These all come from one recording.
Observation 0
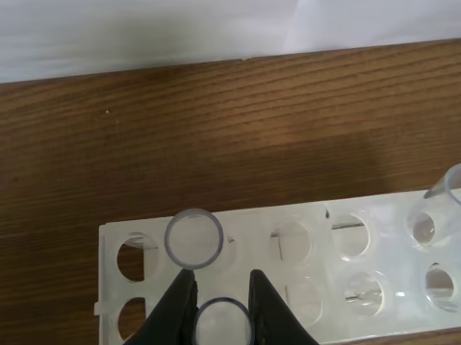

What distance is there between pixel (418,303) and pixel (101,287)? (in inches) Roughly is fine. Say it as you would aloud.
five inches
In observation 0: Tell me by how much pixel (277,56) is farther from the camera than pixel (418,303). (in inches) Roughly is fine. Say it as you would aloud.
six inches
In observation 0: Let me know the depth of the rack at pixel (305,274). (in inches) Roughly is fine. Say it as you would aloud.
five inches
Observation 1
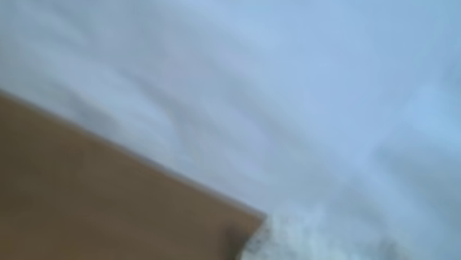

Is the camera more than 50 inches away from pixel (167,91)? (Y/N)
N
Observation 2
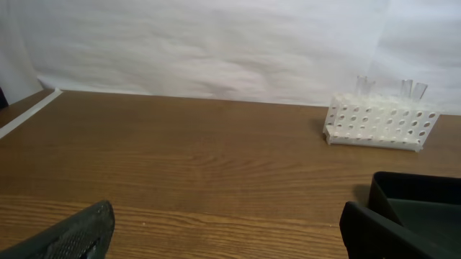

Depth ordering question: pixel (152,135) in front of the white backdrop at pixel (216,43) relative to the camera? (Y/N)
Y
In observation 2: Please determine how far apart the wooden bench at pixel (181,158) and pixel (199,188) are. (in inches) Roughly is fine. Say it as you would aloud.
three inches
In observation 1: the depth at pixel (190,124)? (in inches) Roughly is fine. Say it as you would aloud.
twenty-three inches
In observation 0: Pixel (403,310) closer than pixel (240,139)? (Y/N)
Y
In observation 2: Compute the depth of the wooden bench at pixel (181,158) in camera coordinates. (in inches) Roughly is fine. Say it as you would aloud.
sixteen inches
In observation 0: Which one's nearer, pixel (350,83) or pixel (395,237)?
pixel (395,237)
